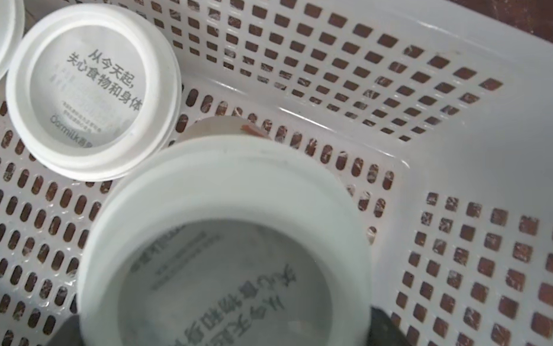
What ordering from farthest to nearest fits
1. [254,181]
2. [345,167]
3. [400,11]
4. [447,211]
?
[345,167], [447,211], [400,11], [254,181]

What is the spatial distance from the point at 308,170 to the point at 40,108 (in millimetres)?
124

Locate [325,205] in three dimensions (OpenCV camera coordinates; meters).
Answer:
(0.010, 0.006, 0.088)

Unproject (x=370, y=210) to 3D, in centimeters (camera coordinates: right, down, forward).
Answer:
(5.2, 1.8, 24.5)

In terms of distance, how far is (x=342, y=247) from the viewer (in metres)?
0.088

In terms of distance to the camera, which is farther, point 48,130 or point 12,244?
point 12,244

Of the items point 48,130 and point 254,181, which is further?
point 48,130

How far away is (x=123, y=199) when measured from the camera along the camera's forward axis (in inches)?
3.40

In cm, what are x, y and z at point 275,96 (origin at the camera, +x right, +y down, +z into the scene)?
(-0.1, -4.4, 23.6)

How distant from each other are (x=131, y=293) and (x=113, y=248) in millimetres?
11

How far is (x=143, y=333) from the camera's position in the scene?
0.091 m

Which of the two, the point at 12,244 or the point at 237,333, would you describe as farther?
the point at 12,244

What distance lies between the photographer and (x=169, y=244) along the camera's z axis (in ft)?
0.289

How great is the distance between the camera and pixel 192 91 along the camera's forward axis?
238 millimetres

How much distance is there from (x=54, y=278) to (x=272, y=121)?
152 millimetres

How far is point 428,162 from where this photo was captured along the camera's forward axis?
23.3 cm

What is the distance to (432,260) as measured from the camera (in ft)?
0.717

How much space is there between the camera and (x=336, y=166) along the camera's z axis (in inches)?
9.77

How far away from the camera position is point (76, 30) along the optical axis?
15.3 cm

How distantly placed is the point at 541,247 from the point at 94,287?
162 millimetres

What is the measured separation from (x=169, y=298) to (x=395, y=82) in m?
0.138

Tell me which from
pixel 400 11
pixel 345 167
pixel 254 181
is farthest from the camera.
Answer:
pixel 345 167

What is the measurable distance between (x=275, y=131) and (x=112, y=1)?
11.6 cm
